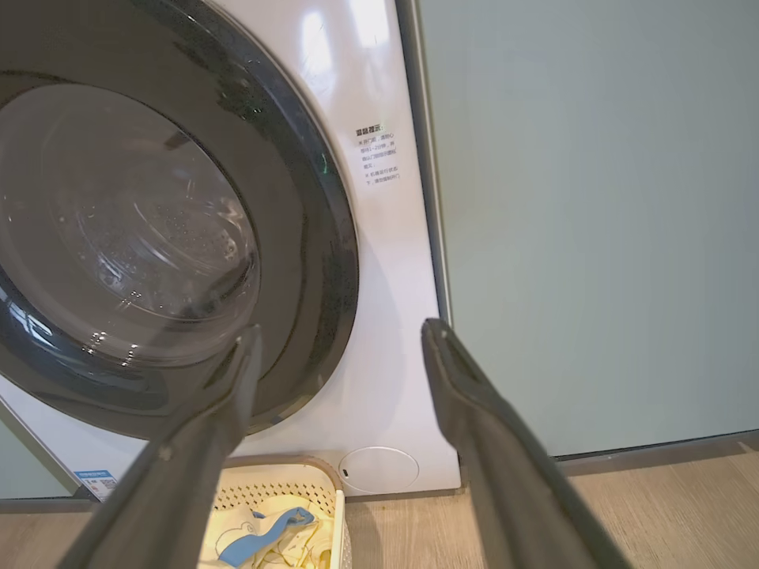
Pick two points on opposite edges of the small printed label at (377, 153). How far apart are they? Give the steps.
Physical size ≈ 4.6 cm
Edge pixels: (374, 125), (382, 183)
Size in pixels = √((382 - 374)² + (183 - 125)²) = 59 px
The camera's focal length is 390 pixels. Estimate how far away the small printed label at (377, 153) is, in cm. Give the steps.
Distance from the camera = focal length · physical size / size in pixels = 390 · 4.6 / 59 = 30.4 cm
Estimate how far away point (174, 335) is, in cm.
45.4
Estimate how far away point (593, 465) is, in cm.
53.5
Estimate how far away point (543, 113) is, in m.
0.294
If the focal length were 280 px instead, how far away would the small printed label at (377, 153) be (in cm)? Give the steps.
Distance from the camera = focal length · physical size / size in pixels = 280 · 4.6 / 59 = 21.8 cm
